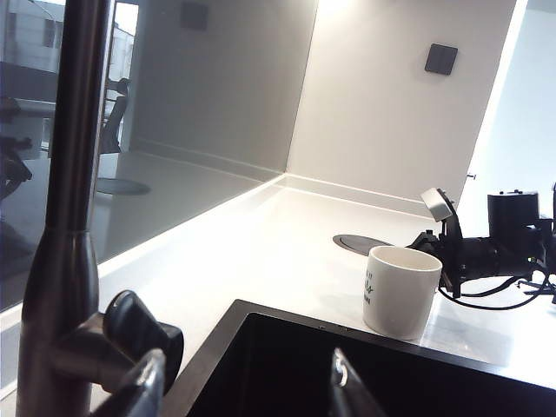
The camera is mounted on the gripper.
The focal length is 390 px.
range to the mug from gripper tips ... 40 cm
